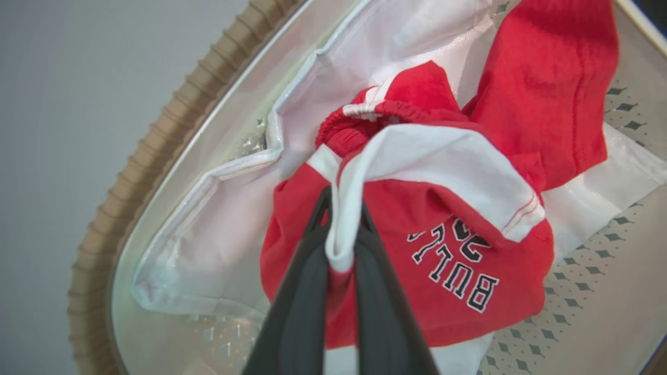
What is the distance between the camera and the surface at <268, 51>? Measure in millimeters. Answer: around 101 mm
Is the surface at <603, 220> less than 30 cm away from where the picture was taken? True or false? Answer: true
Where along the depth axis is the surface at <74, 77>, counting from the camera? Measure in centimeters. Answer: around 21.8 cm
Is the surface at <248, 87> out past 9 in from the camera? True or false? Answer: false
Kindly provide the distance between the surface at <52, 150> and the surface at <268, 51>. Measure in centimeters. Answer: around 26.0 cm
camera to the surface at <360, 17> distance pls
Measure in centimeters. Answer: around 13.2 cm
